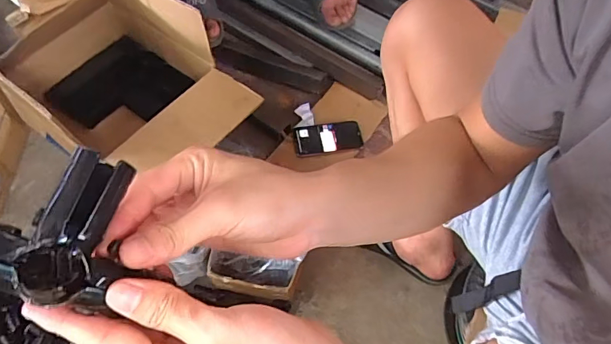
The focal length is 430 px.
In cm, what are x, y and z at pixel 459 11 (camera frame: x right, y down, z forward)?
(18.3, -19.1, 51.7)

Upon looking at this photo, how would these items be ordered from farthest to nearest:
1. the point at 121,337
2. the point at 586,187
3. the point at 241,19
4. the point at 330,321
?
the point at 241,19 > the point at 330,321 > the point at 586,187 > the point at 121,337

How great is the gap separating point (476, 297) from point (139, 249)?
1.592 ft

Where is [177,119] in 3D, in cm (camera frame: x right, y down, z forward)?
(-22.4, -9.1, 76.1)

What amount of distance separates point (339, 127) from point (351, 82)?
0.125m

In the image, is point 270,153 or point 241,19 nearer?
point 270,153

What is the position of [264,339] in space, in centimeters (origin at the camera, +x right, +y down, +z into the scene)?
(-2.1, 8.4, 21.7)

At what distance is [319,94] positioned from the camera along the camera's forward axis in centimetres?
97.4

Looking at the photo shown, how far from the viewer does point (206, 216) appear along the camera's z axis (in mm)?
251

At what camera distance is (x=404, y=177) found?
13.94 inches

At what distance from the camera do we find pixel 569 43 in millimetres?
296

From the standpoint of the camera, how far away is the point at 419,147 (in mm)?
387

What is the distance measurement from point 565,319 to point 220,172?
296mm

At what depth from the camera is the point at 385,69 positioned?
23.21 inches

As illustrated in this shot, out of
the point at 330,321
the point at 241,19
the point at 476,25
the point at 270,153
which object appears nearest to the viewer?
the point at 476,25

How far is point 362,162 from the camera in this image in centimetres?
33.6

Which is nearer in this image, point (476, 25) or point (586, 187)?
point (586, 187)

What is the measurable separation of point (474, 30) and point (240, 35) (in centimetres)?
66.2

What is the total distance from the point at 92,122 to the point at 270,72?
1.381ft

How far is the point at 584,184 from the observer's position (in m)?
0.332

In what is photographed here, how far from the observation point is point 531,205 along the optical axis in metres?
0.521

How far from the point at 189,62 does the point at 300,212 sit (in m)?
0.724
